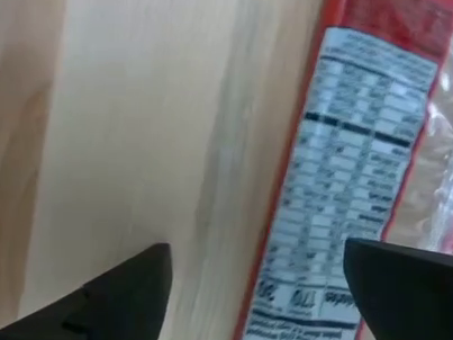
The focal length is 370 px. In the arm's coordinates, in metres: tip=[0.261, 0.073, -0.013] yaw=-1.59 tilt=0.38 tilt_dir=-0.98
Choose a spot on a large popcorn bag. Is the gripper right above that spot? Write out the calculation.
Large popcorn bag: at (438, 71)
Where the gripper would land: (250, 255)
Offset right in the picture ≈ 0.062 m
Offset up in the picture ≈ 0.057 m
Picture right, in the arm's axes = (cos(yaw), sin(yaw)) = (cos(-1.59), sin(-1.59)) = (-0.019, -1.000)
Picture up, in the arm's axes = (-sin(yaw), cos(yaw)) = (1.000, -0.019)
Move = offset right × picture right + offset up × picture up = 0.062 × (-0.019, -1.000) + 0.057 × (1.000, -0.019) = (0.056, -0.063) m
Goal = tip + move = (0.261, 0.073) + (0.056, -0.063) = (0.317, 0.010) m
Length of the move = √(0.056² + (-0.063)²) = 0.084 m
Lined up (within 0.02 m)? 0.084 ≥ 0.02, so no
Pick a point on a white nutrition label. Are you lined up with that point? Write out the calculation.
White nutrition label: at (364, 113)
Where the gripper would land: (250, 255)
Offset right in the picture ≈ 0.034 m
Offset up in the picture ≈ 0.043 m
Picture right, in the arm's axes = (cos(yaw), sin(yaw)) = (cos(-1.59), sin(-1.59)) = (-0.019, -1.000)
Picture up, in the arm's axes = (-sin(yaw), cos(yaw)) = (1.000, -0.019)
Move = offset right × picture right + offset up × picture up = 0.034 × (-0.019, -1.000) + 0.043 × (1.000, -0.019) = (0.042, -0.035) m
Goal = tip + move = (0.261, 0.073) + (0.042, -0.035) = (0.303, 0.038) m
Length of the move = √(0.042² + (-0.035)²) = 0.055 m
Lined up (within 0.02 m)? 0.055 ≥ 0.02, so no
